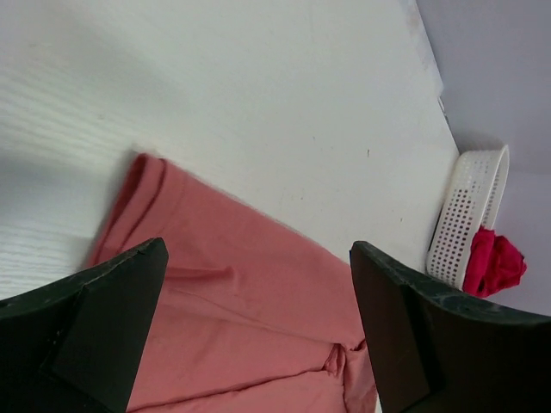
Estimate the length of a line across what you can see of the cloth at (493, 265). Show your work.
Actual size ~ 11.2 cm
Opposite edges: (470, 258), (521, 275)
Size in pixels = sqrt((521 - 470)**2 + (275 - 258)**2) = 54 px
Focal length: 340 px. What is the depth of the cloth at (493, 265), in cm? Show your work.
Depth = focal length * actual size / size in pixels = 340 * 11.2 / 54 = 70.5 cm
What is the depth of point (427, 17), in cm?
47.9
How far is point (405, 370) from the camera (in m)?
0.091
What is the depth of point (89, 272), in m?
0.104
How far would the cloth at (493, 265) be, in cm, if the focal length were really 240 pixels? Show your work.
Depth = focal length * actual size / size in pixels = 240 * 11.2 / 54 = 49.8 cm
